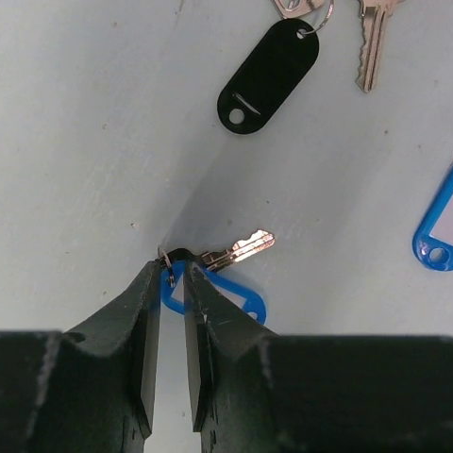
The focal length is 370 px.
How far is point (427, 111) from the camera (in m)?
0.14
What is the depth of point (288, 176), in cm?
15.1
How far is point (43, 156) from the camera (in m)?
0.16
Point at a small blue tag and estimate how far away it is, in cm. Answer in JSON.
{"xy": [242, 296], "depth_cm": 15.8}
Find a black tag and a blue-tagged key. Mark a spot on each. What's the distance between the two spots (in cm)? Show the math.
Black tag: at (281, 58), depth ≈ 14.1 cm
Blue-tagged key: at (444, 236), depth ≈ 14.5 cm
Offset in the image plane ≈ 9.5 cm
Depth offset = 14.5 − 14.1 = 0.4 cm
Straight-line distance = √(offset in the image plane² + depth offset²) = √(9.5² + 0.4²) = 9.5 cm
